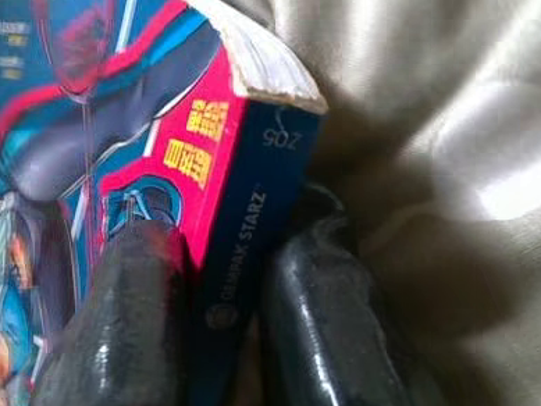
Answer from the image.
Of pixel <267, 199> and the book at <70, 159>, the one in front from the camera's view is pixel <267, 199>.
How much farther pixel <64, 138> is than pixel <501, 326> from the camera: 7 centimeters.
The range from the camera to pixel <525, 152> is 8 centimeters.
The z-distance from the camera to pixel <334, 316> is 7 centimeters.
